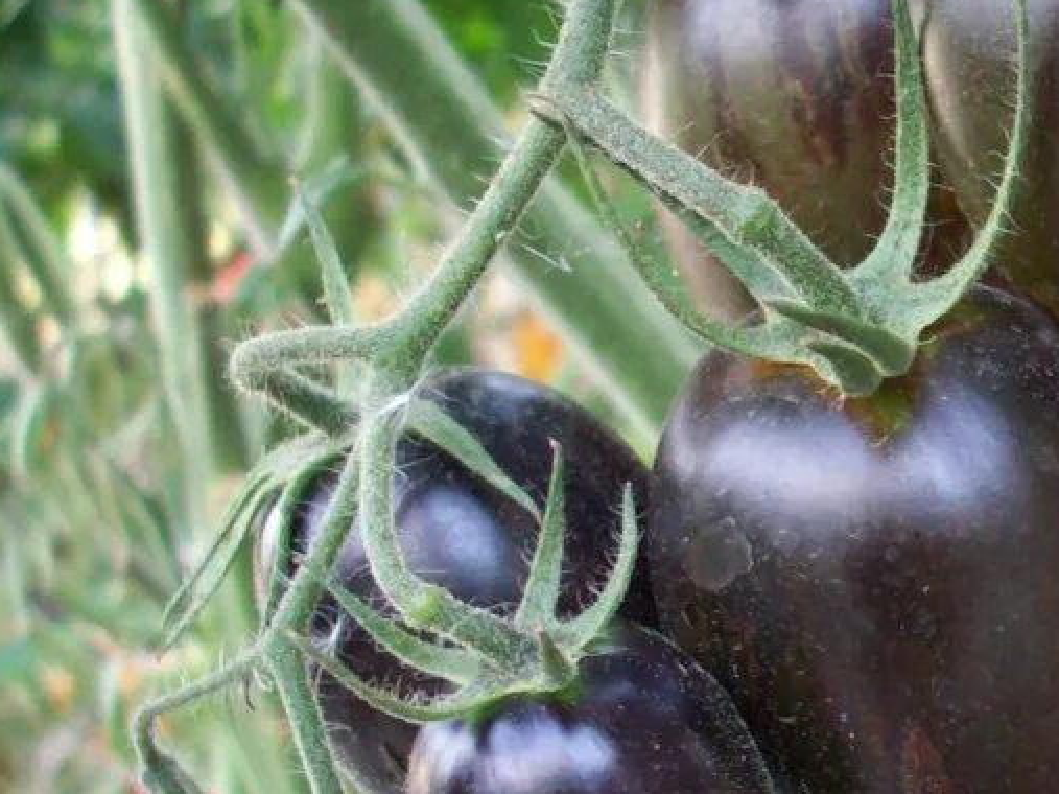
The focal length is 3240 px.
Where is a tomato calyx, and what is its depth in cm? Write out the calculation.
Location: (784, 260)
Edges: (617, 214), (993, 247)
Size in pixels = sqrt((993 - 617)^2 + (247 - 214)^2) = 377 px
Real size ≈ 2.7 cm
Distance = focal length * real size / size in pixels = 3240 * 2.7 / 377 = 23.2 cm
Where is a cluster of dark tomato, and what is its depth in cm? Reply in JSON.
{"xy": [980, 471], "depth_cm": 23.9}
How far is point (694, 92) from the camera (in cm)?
27.1
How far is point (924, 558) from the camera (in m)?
0.239
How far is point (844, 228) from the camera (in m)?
0.272
